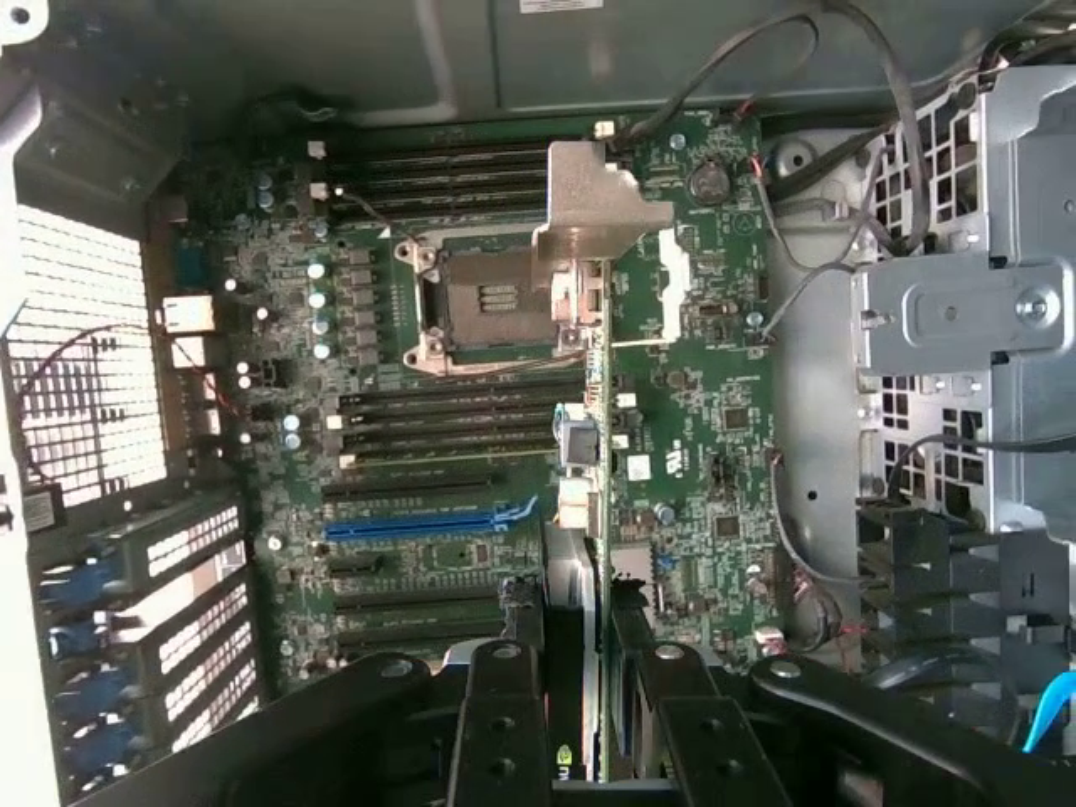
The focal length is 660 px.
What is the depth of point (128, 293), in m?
0.295
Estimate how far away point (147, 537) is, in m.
0.259
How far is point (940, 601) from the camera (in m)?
0.286
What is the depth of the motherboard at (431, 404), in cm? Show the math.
Actual size: about 27.9 cm
Opposite edges: (240, 416), (768, 383)
Size in pixels = sqrt((768 - 240)^2 + (416 - 383)^2) = 529 px
Depth = focal length * actual size / size in pixels = 660 * 27.9 / 529 = 34.8 cm
